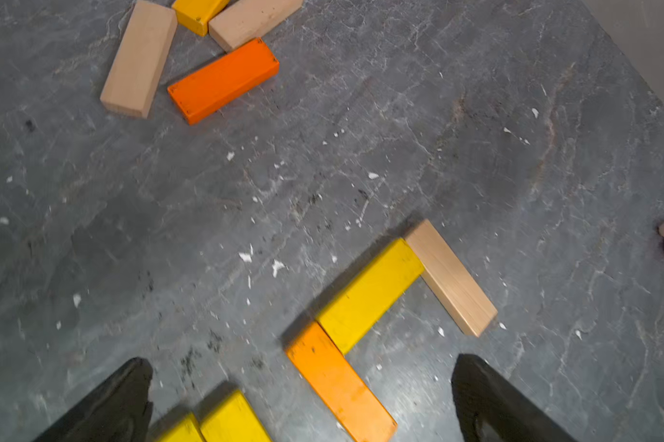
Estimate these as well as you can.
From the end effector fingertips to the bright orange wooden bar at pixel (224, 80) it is 8.8 in.
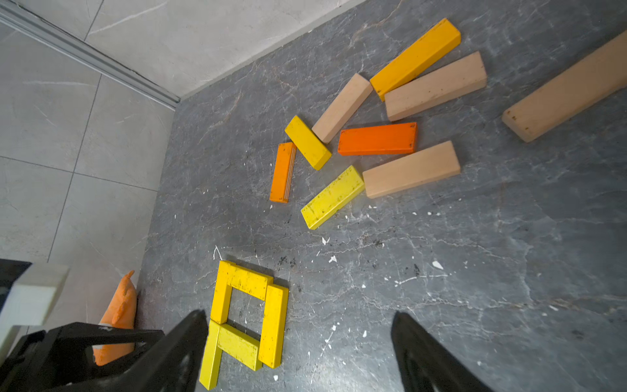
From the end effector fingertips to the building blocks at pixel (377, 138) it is 8.5 in.
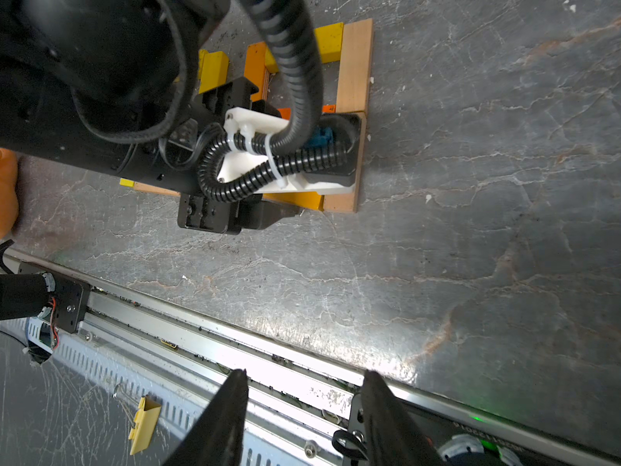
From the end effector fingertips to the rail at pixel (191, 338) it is 10.5 in.
